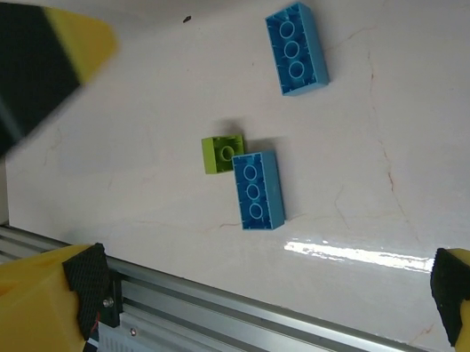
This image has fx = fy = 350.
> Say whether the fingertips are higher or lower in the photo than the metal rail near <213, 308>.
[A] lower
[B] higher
[B] higher
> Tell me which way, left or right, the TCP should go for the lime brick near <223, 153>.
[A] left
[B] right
[A] left
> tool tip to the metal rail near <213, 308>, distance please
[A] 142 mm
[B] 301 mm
[B] 301 mm
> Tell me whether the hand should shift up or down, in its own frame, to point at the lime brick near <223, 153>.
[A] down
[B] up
[A] down
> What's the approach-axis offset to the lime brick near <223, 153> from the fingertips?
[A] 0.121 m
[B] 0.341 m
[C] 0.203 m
[C] 0.203 m
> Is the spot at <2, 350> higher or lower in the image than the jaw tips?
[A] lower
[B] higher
[A] lower
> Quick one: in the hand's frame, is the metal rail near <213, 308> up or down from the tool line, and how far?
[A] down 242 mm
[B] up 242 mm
[A] down 242 mm
